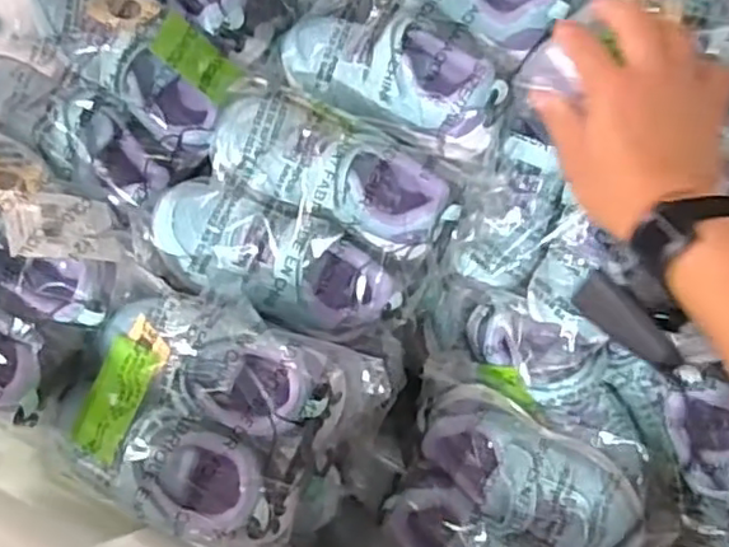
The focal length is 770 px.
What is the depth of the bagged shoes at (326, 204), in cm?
54.2
